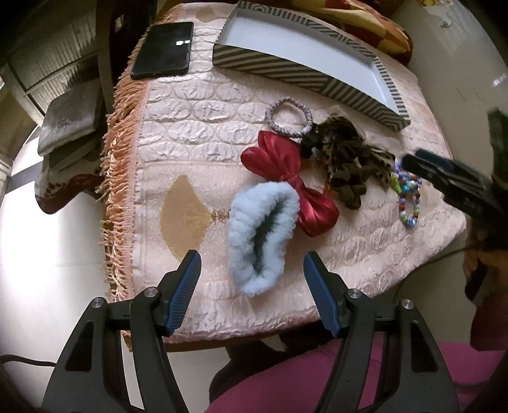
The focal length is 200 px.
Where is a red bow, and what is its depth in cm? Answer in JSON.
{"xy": [276, 161], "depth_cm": 15.9}
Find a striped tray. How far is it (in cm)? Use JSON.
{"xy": [313, 56], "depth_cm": 25.0}
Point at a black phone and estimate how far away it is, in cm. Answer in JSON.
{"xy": [164, 52], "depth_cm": 17.9}
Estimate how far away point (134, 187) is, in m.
0.144
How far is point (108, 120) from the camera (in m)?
0.154
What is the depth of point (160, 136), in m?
0.159
